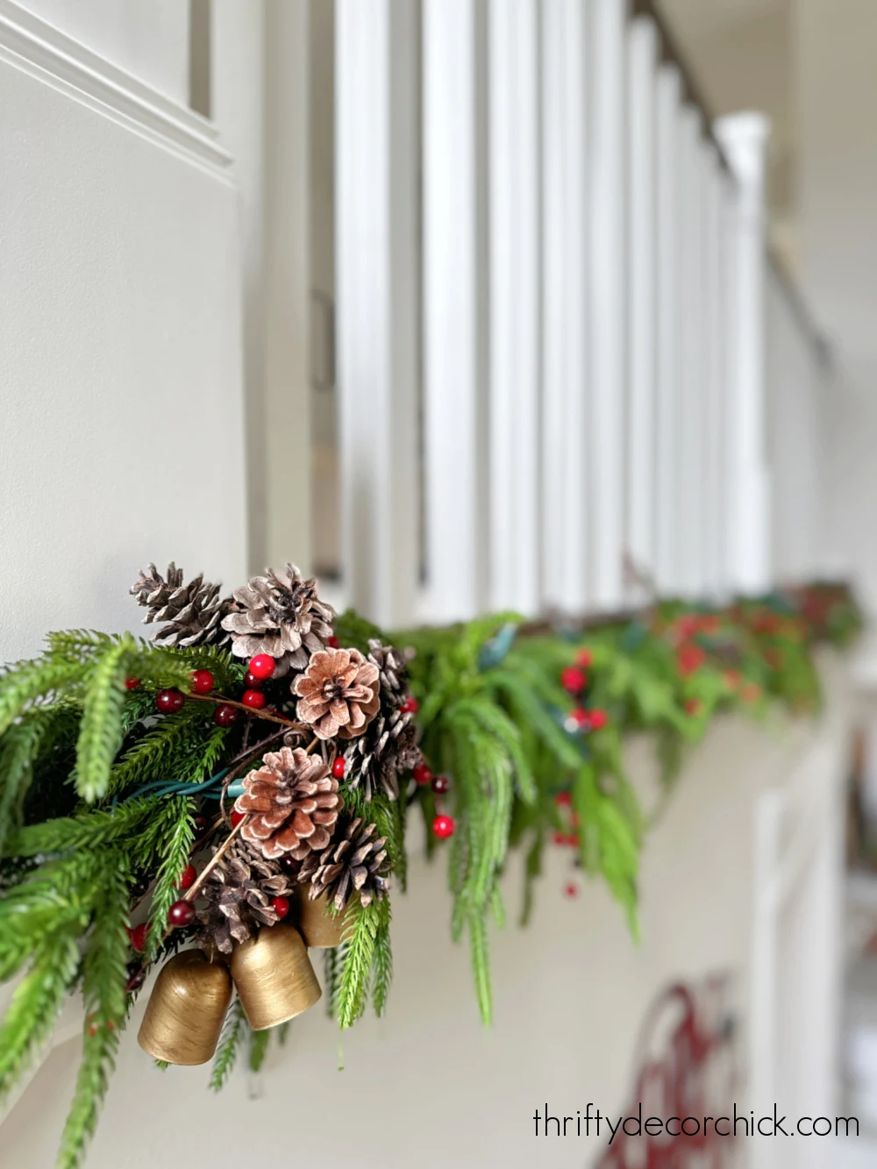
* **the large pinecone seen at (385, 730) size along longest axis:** 76 mm.
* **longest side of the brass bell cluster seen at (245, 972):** 116 mm.
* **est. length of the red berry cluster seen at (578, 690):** 62 mm.
